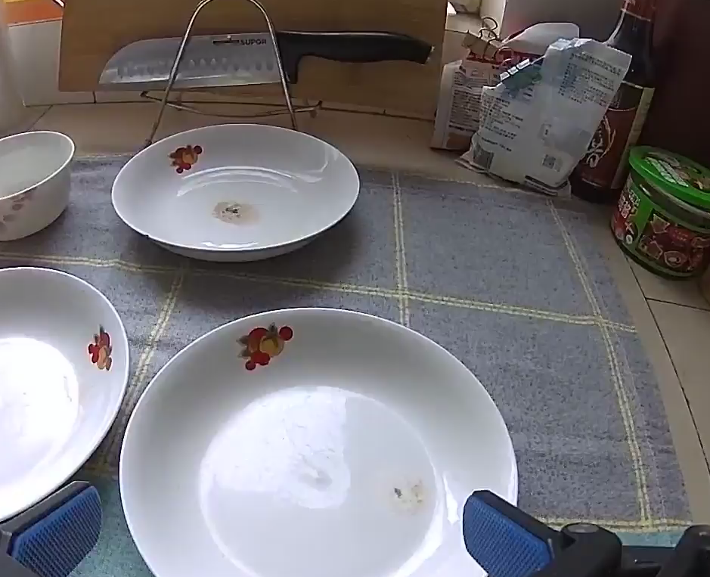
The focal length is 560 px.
[request] Which is the more faraway one, the surface at [97, 282] or the surface at [163, 410]?
(A) the surface at [97, 282]
(B) the surface at [163, 410]
[reply] A
[request] Which is the more faraway one, the surface at [412, 479] or the surface at [538, 312]?
(A) the surface at [412, 479]
(B) the surface at [538, 312]
[reply] B
[request] Which is the more faraway one, the surface at [45, 200] or the surface at [443, 226]?
(A) the surface at [443, 226]
(B) the surface at [45, 200]
[reply] A
